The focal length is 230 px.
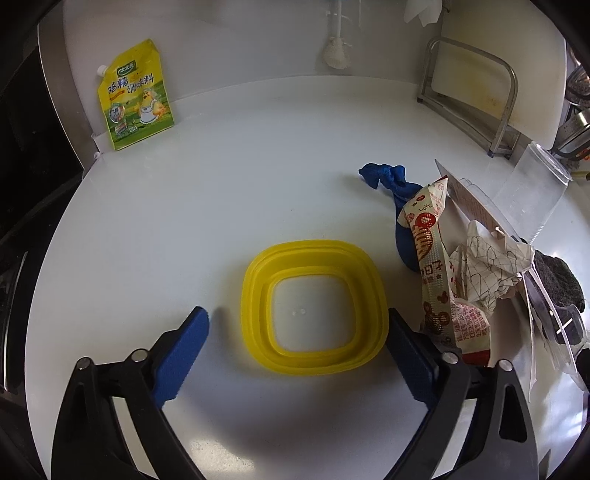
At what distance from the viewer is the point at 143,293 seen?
0.13 meters

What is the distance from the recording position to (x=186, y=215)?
17.1 cm

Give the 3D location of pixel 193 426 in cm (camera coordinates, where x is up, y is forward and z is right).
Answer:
(-9.6, 8.3, -5.4)

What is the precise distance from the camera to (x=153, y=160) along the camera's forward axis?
235mm

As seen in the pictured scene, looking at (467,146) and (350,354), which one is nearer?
(350,354)

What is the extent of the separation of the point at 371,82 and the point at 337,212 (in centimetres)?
35.3

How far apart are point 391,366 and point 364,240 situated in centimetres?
8.4

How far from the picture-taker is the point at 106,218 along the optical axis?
17.9 centimetres

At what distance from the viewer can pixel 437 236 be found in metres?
0.10

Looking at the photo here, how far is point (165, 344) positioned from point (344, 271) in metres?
0.10

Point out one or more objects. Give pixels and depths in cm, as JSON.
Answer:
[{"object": "yellow pouch", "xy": [135, 96], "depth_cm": 23.7}, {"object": "counter", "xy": [258, 184], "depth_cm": 18.8}]

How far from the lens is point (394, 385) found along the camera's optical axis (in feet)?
0.31

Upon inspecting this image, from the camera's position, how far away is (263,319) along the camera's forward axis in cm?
11.6

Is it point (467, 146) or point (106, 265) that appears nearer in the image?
point (106, 265)

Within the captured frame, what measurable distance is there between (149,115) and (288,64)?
9.69 inches

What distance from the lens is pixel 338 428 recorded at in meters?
0.08

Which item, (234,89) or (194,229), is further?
(234,89)

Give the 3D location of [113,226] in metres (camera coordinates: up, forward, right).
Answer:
(0.020, 0.171, -0.180)
